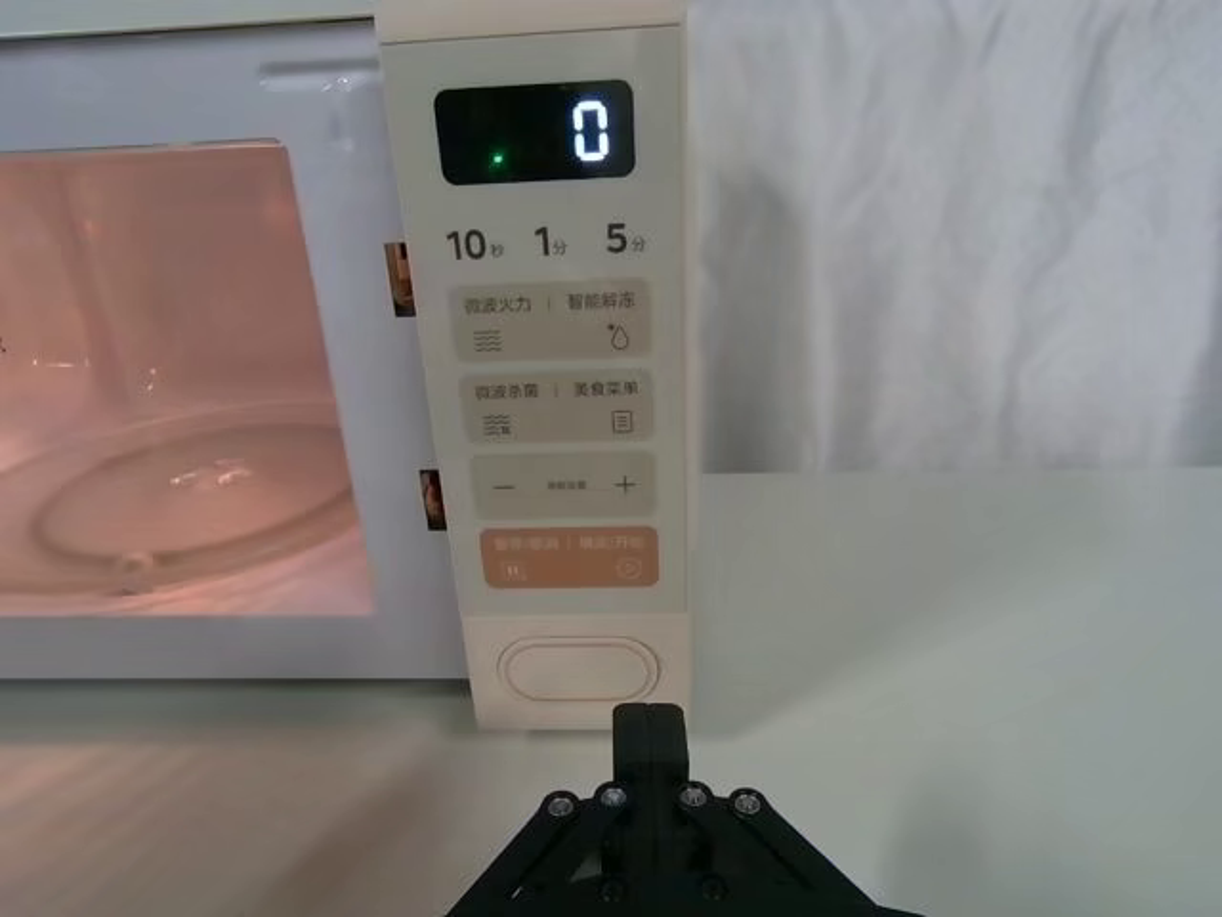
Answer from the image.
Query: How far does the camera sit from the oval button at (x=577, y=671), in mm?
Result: Close to 270mm.
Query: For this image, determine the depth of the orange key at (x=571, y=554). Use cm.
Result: Depth: 25.1cm.
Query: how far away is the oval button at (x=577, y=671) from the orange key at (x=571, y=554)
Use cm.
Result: Somewhere around 4.9cm.
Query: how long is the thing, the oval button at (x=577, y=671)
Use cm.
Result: Around 5.7cm long.
